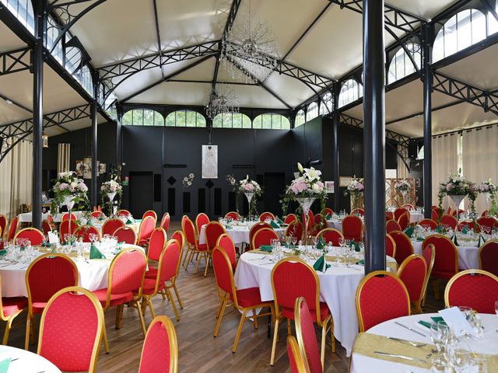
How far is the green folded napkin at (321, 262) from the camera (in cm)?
352.6
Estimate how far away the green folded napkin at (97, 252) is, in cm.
409.8
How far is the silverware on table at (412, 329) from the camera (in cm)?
209.8
